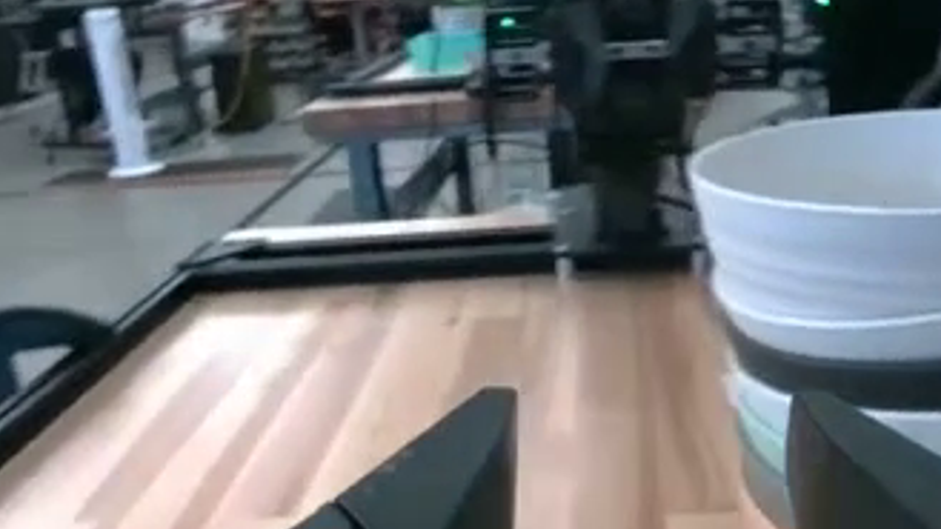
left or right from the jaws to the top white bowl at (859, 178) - right
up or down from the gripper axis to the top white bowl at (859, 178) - down
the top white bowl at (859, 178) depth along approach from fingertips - 9 inches
